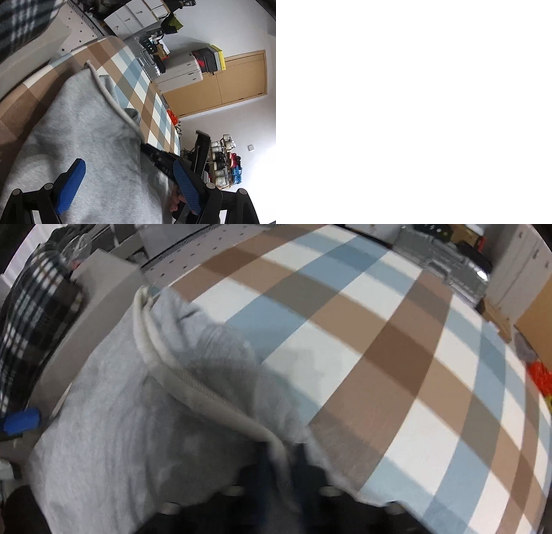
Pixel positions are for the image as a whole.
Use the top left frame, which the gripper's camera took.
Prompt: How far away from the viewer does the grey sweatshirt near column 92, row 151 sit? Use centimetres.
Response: 16.1 cm.

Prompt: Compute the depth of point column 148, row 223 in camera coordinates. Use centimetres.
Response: 17.2 cm.

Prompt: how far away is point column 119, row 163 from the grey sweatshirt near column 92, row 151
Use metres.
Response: 0.055 m.

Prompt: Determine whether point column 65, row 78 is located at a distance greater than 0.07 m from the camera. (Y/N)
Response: Y.

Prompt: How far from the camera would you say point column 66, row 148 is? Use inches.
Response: 4.6 in.

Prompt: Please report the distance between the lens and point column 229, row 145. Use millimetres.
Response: 1218 mm.

